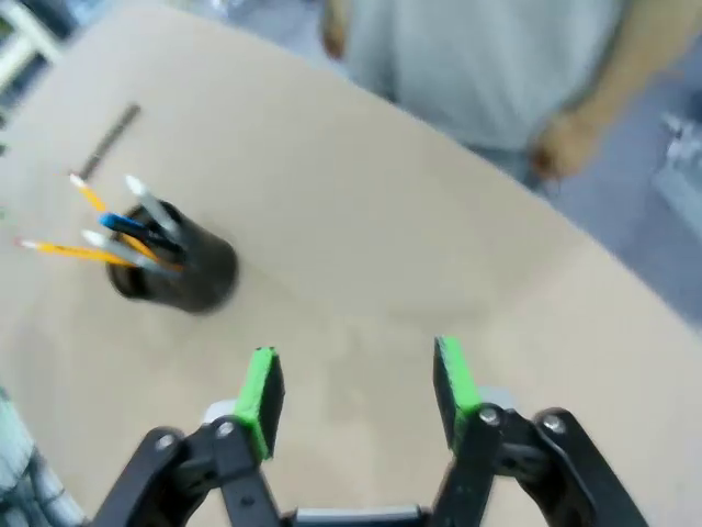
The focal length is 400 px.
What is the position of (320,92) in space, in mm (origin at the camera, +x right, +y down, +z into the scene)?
(-34, -195, 403)

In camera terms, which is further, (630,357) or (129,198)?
(129,198)

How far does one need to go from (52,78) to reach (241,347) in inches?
24.43

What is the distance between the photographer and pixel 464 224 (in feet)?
1.15

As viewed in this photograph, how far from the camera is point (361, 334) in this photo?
1.115 ft

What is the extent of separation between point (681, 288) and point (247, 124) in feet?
5.00

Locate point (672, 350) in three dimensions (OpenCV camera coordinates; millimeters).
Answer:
(316, 77, 296)

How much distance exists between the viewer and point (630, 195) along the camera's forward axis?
119.4 cm

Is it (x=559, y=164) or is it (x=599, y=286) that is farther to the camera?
(x=559, y=164)

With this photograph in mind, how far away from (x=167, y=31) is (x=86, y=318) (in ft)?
1.39

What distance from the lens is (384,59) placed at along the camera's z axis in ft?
1.49

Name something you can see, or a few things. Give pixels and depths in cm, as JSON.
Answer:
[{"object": "holder", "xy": [184, 273], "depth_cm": 28.9}]

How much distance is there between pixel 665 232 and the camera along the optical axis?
45.39 inches

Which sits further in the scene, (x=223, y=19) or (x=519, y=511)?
(x=223, y=19)

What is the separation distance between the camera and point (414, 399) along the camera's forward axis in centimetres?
32.2

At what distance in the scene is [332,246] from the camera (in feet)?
1.18

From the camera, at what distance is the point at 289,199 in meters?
0.38

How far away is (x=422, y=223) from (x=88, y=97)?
0.52 m
